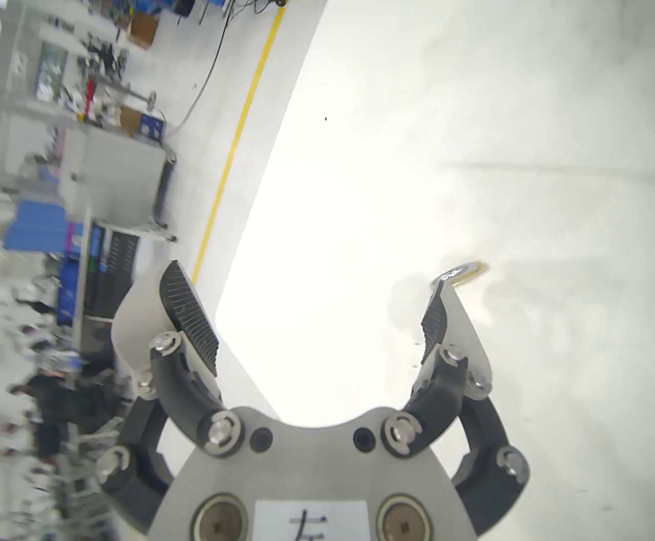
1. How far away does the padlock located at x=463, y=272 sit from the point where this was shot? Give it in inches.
From where the picture was taken, the padlock located at x=463, y=272 is about 8.5in away.
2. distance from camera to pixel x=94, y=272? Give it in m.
Measured from the camera, pixel x=94, y=272 is 2.288m away.
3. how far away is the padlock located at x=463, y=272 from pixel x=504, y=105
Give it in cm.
From pixel x=504, y=105 to the padlock located at x=463, y=272 it is 15.4cm.
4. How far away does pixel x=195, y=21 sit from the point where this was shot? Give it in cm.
Measured from the camera, pixel x=195, y=21 is 263.5cm away.
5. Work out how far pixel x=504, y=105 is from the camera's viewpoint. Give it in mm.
Pixel x=504, y=105 appears at a camera distance of 206mm.
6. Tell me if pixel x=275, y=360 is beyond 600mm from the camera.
No
